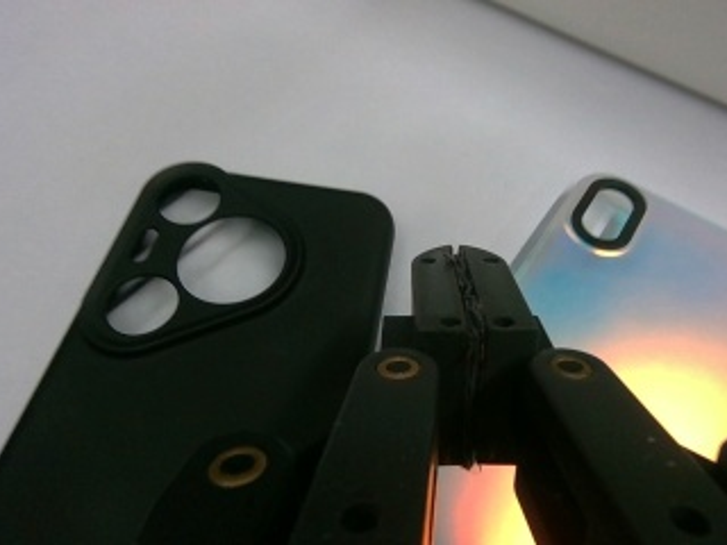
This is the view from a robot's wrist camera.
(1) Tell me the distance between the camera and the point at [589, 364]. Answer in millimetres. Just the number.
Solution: 72
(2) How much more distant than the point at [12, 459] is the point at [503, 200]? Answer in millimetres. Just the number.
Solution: 53
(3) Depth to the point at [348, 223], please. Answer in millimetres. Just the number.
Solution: 149
